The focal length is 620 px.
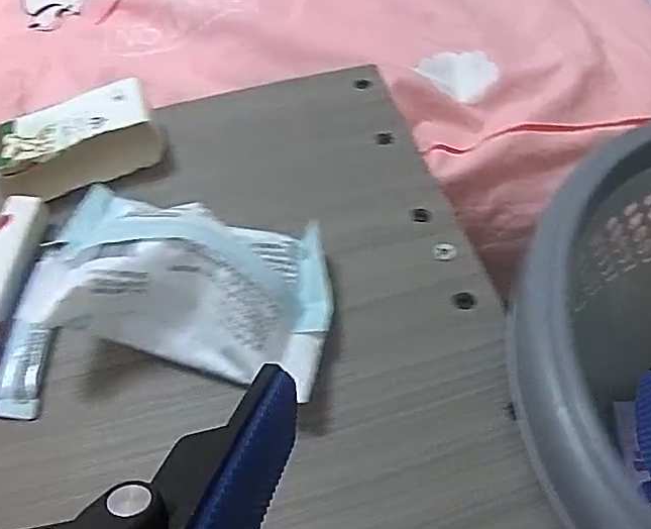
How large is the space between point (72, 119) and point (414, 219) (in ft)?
0.548

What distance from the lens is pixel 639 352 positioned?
36.2cm

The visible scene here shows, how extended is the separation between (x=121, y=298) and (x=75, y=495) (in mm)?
70

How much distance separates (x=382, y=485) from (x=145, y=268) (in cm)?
10.4

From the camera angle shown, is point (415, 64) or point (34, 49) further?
point (34, 49)

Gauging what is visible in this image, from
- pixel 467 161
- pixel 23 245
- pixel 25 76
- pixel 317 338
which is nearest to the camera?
pixel 317 338

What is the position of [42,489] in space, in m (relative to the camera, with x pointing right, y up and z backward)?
(-0.103, -0.078, -0.193)

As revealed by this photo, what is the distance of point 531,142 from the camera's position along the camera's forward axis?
1.394ft

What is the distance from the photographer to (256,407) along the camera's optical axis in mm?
108

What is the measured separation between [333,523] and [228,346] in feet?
0.217

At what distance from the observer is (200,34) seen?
1.566 feet

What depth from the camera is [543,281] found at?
20.0 cm

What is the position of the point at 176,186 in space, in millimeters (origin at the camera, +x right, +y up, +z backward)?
(-70, 35, -280)

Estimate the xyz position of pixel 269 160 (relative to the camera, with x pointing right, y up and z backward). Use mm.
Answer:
(-27, 48, -286)

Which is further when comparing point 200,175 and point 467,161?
point 467,161

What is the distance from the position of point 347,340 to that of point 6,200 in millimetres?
191

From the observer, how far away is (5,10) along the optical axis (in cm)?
57.0

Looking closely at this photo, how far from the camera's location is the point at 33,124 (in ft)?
0.896

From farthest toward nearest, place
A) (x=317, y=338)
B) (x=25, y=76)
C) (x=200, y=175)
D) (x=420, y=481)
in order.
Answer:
(x=25, y=76) → (x=200, y=175) → (x=317, y=338) → (x=420, y=481)

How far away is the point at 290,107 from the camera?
12.20 inches

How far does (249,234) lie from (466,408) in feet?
0.337

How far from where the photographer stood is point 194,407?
211 mm
